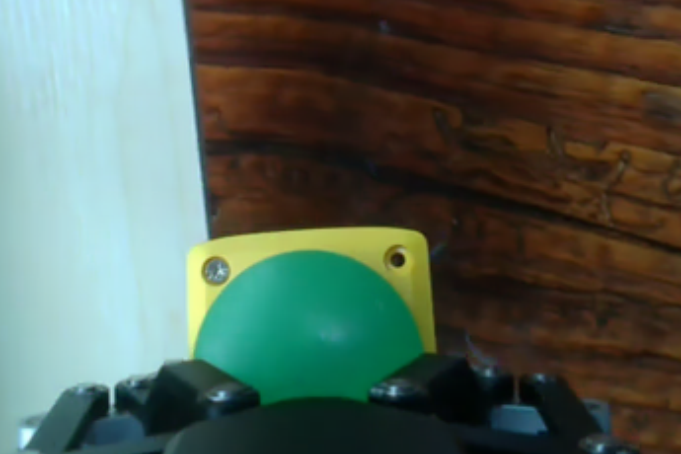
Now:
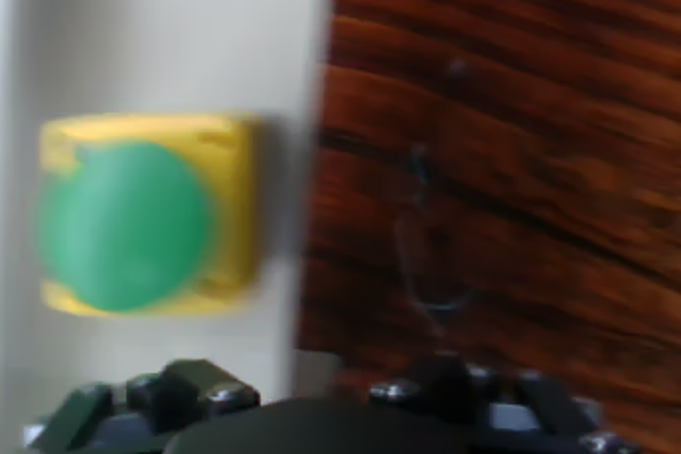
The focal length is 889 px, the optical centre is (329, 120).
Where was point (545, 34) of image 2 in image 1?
[446, 3]
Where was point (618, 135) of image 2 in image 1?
[537, 93]
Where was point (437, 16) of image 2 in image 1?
[333, 3]
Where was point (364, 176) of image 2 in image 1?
[287, 181]
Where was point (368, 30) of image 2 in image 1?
[265, 25]
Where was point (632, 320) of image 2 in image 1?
[583, 279]
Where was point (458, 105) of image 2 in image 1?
[371, 91]
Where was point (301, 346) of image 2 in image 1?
hidden
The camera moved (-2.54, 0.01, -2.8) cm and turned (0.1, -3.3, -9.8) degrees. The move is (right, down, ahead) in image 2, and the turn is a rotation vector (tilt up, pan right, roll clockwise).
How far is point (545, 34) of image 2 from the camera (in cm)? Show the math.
Same point in image 1: (446, 3)
Lens distortion: small
Corrected for the turn = (446, 3) rotated by (-0.1, 3.3, 9.8) degrees = (517, 30)
Shift in x = 517 - 545 = -28 px
Pixels from centre = 517 - 329 = 188 px
Depth = (focal length * move right - pixels from centre * move ahead) / shift = (889 * (-2.54) - 188 * (-2.8)) / (-28) = (-2258.06 - (-526.4)) / (-28) = -1731.66 / (-28) = 61.8 cm
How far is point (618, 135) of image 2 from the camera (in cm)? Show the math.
Same point in image 1: (537, 93)
Lens distortion: small
Corrected for the turn = (537, 93) rotated by (-0.1, 3.3, 9.8) degrees = (593, 135)
Shift in x = 593 - 618 = -25 px
Pixels from centre = 593 - 329 = 264 px
Depth = (focal length * move right - pixels from centre * move ahead) / shift = (889 * (-2.54) - 264 * (-2.8)) / (-25) = (-2258.06 - (-739.2)) / (-25) = -1518.86 / (-25) = 60.8 cm
